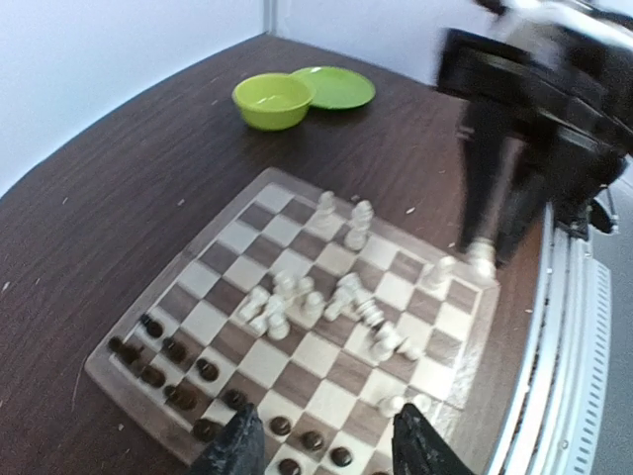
Operator: whats the distance gripper tips -> the dark pawn at pixel column 152, row 327
[inches] Return JSON.
Robot: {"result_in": 8.0}
Operator: How deep is the white pawn at pixel column 390, row 406 relative to the fingertips, in the gripper's pointing direction, in inches? Return JSON.
Robot: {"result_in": 3.9}
Operator: In the direction the gripper is pointing, how far off is the board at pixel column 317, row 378, in inches? Return JSON.
Robot: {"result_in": 4.6}
Operator: Does aligning the hand with the white pawn at pixel column 390, row 406 involve moving right? Return JSON.
Robot: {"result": true}
Operator: Which direction and how far sideways to align the fingertips with the board, in inches? Return JSON. Count right as positive.
Robot: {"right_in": -0.3}
